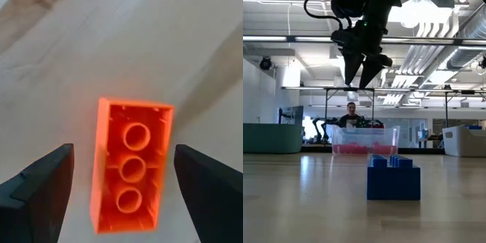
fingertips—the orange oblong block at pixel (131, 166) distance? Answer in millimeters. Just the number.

9

